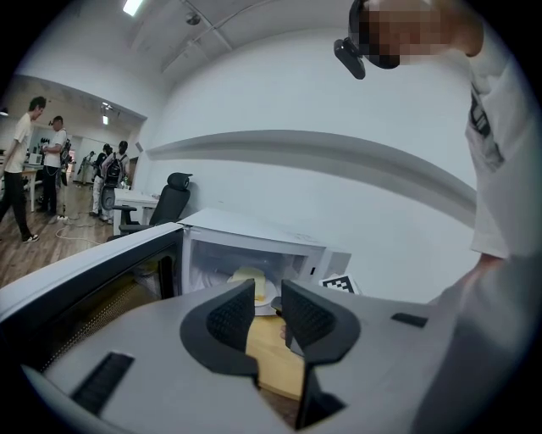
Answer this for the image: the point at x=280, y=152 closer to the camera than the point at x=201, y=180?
Yes

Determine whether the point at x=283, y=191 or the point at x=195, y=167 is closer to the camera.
Of the point at x=283, y=191 and the point at x=195, y=167, the camera is closer to the point at x=283, y=191.

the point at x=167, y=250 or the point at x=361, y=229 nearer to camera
Of the point at x=167, y=250 and the point at x=361, y=229, the lower depth value goes to the point at x=167, y=250.

